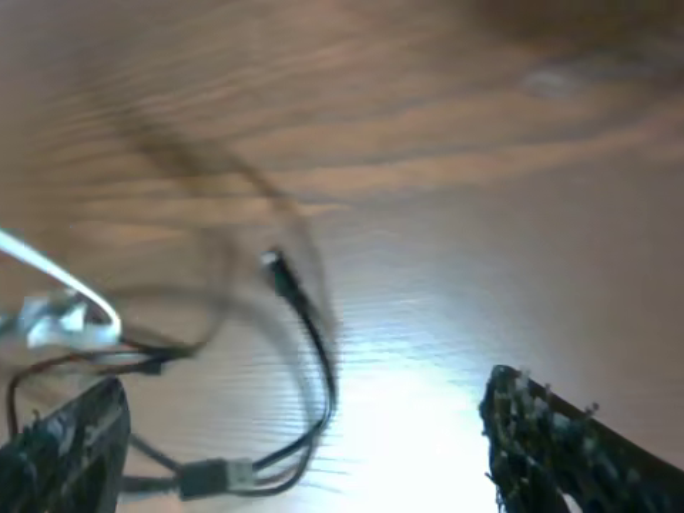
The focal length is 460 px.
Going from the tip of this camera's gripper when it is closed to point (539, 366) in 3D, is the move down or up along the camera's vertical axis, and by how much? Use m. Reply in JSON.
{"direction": "down", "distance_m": 0.022}

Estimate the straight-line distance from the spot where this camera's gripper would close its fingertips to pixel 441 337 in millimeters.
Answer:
174

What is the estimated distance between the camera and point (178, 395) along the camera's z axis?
30.7 centimetres

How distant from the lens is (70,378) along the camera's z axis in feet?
1.09

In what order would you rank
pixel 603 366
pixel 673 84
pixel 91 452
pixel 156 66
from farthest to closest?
pixel 156 66 > pixel 603 366 > pixel 673 84 > pixel 91 452

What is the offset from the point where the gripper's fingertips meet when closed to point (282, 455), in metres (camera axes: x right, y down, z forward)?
(-0.028, 0.092, 0.198)

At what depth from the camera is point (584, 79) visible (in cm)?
22.4

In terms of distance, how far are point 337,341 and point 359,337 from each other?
14mm

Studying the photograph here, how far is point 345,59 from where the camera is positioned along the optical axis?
0.819ft

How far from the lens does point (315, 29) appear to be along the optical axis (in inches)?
9.90

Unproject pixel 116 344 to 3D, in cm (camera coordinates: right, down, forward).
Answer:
(-16.2, 6.3, 31.6)

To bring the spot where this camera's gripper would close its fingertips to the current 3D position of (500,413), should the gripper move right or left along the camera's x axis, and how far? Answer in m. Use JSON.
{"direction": "right", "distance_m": 0.043}

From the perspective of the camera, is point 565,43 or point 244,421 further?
point 244,421

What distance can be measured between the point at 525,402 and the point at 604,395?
7.05 inches

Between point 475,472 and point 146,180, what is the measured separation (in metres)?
0.26

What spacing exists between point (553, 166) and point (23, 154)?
347 mm

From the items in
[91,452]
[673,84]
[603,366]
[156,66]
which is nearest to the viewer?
[91,452]

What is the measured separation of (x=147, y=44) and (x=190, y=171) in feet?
0.28

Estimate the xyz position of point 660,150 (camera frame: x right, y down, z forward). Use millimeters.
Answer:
(141, -48, 221)

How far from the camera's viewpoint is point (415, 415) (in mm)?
266

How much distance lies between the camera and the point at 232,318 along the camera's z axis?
0.946ft

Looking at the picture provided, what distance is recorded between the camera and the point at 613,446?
7.1 centimetres

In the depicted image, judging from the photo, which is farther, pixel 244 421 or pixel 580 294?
pixel 244 421

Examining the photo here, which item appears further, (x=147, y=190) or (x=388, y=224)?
(x=147, y=190)

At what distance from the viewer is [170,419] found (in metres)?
0.31

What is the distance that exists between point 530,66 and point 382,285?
0.428 ft

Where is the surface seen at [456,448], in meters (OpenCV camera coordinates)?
(0.062, 0.106, 0.262)
